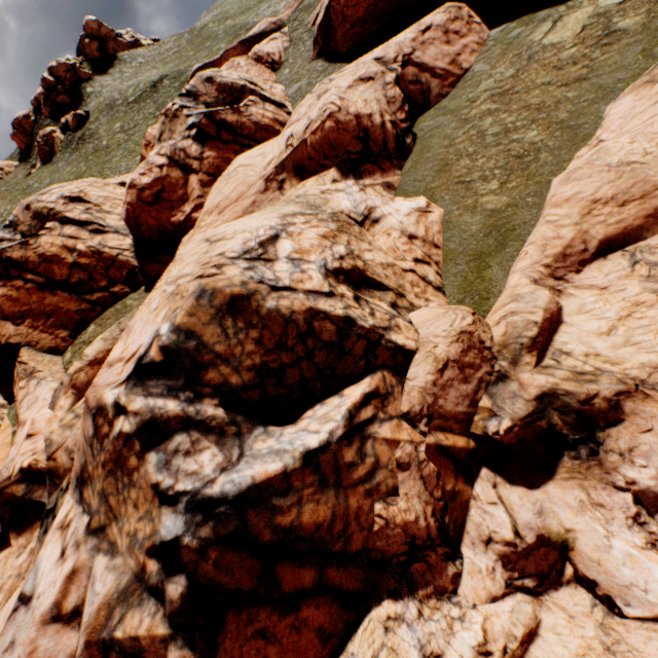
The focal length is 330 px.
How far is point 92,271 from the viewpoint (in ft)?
76.7

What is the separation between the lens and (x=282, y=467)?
21.6 feet

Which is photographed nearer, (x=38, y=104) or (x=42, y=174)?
(x=42, y=174)

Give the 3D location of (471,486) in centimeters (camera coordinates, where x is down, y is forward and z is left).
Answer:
(378, 789, -341)

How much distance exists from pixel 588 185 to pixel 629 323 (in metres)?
4.18

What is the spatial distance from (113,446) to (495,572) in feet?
28.5

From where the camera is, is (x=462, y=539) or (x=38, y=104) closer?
(x=462, y=539)

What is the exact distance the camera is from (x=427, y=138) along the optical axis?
16.8 meters

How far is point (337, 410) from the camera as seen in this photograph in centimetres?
754

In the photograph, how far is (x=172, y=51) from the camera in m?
55.7

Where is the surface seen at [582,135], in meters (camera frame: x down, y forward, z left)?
(-7.50, 12.73, -9.81)

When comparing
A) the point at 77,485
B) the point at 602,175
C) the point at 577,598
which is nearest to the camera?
the point at 577,598

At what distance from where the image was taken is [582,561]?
6633 mm

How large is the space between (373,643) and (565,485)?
5.15 m

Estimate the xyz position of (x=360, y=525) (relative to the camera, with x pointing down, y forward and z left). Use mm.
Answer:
(4075, 6809, -649)

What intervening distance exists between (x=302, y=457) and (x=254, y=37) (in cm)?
4753

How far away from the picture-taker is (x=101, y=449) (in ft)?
24.4

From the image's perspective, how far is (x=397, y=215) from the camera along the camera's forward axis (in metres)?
13.7

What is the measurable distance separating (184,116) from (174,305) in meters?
22.0

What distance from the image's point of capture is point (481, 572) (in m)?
7.16

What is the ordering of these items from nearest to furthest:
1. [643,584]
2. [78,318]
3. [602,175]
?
[643,584], [602,175], [78,318]

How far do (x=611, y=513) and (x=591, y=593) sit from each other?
1.60m
